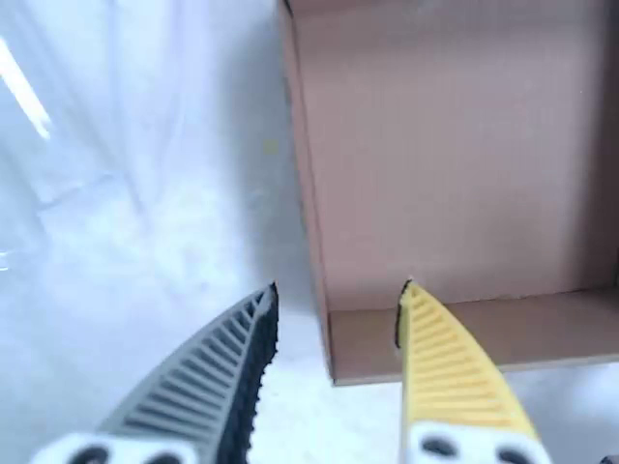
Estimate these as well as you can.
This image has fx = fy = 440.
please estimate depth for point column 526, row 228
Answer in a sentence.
Point column 526, row 228 is at a depth of 21.3 cm.
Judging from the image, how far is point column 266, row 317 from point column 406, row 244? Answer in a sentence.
Taking depth into account, point column 266, row 317 and point column 406, row 244 are 11.6 cm apart.
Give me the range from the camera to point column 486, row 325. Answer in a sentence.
The estimated depth of point column 486, row 325 from the camera is 20.2 cm.
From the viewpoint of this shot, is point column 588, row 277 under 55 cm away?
Yes.
